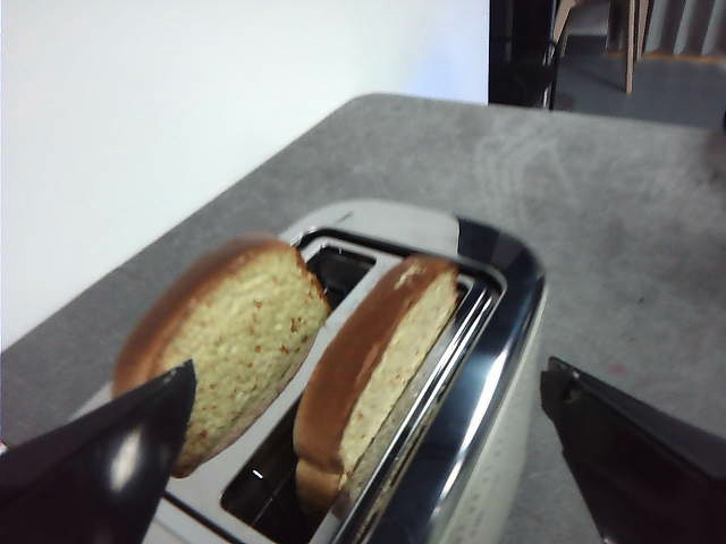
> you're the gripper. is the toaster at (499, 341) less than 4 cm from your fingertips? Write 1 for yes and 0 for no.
0
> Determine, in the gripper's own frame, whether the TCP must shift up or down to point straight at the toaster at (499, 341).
down
